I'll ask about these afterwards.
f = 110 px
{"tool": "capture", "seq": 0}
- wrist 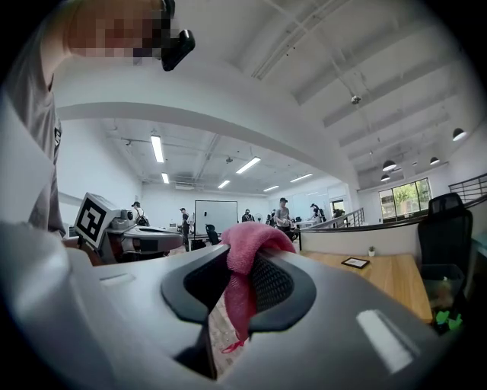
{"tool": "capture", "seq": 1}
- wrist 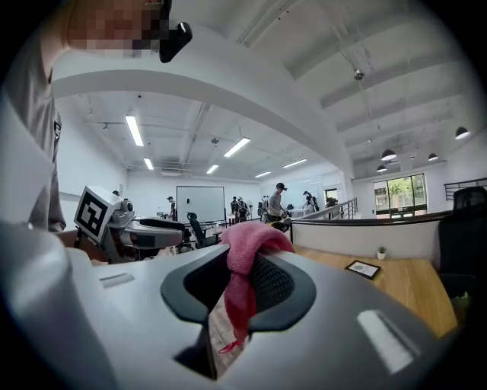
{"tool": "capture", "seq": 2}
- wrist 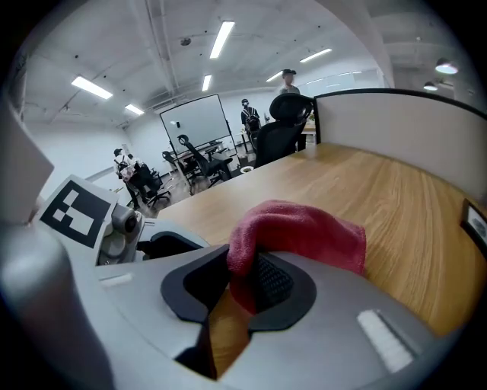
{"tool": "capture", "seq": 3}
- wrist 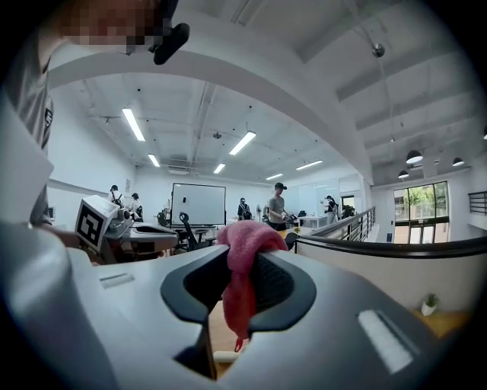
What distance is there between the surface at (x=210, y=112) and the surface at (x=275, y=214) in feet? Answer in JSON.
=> {"result_ft": 9.5}
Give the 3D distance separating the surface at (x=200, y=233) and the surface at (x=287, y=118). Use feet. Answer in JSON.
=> {"result_ft": 12.4}
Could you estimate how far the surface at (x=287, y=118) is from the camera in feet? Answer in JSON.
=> {"result_ft": 9.4}
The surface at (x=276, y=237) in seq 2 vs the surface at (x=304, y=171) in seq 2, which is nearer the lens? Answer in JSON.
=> {"result": "surface at (x=276, y=237) in seq 2"}
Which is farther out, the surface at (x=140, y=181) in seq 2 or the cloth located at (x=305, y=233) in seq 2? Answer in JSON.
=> {"result": "surface at (x=140, y=181) in seq 2"}
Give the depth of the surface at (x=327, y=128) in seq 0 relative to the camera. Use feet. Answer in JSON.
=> {"result_ft": 9.6}
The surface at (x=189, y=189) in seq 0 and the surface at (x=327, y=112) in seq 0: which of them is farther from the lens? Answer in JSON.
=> {"result": "surface at (x=189, y=189) in seq 0"}
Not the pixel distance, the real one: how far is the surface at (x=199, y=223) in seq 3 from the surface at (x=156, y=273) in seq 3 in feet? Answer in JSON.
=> {"result_ft": 8.5}
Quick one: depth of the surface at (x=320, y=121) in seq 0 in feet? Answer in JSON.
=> {"result_ft": 9.3}
